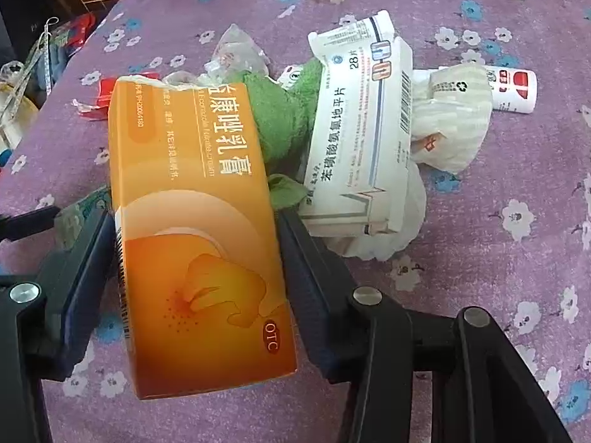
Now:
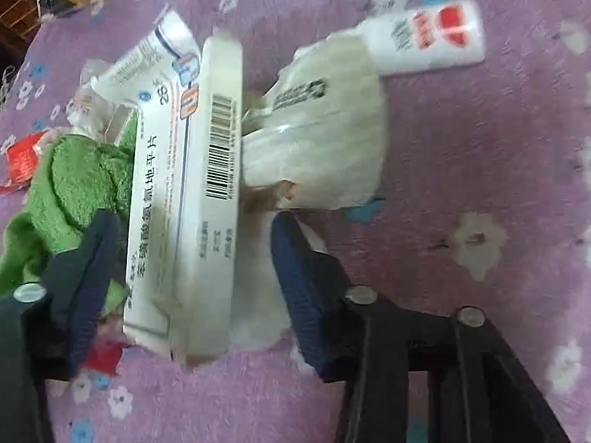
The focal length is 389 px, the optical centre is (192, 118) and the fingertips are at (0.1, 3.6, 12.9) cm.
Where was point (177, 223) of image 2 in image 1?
[373, 142]
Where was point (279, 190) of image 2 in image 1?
[426, 142]
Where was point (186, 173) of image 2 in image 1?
[381, 112]
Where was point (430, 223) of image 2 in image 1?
[489, 201]
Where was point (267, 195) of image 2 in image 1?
[417, 143]
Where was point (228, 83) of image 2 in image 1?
[406, 67]
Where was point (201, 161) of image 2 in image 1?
[397, 106]
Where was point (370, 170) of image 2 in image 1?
[476, 147]
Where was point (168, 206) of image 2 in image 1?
[361, 132]
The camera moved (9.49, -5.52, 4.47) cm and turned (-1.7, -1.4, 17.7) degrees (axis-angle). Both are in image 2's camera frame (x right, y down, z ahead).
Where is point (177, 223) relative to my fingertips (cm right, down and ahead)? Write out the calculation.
Same point in image 1: (373, 142)
Lens distortion: too large to triangulate
Depth ≈ 11.0 cm
Right of the camera = (x - centre x) × depth / focal length = (177 - 192) × 11.0 / 389 = -0.4 cm
Down from the camera = (y - centre y) × depth / focal length = (223 - 118) × 11.0 / 389 = 3.0 cm
Offset = (right, down, depth) - fingertips = (-0.4, 3.0, 11.0) - (0.1, 3.6, 12.9) = (-0.5, -0.6, -1.9) cm
Between the fingers? maybe
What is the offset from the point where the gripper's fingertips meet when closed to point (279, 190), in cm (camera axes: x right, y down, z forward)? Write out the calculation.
Same point in image 1: (426, 142)
Lens distortion: too large to triangulate
Depth ≈ 11.9 cm
Right of the camera ≈ 2.8 cm
Down from the camera ≈ 2.3 cm
Offset = (right, down, depth) - fingertips = (2.8, 2.3, 11.9) - (0.1, 3.6, 12.9) = (2.7, -1.3, -1.0) cm
Between the fingers? maybe
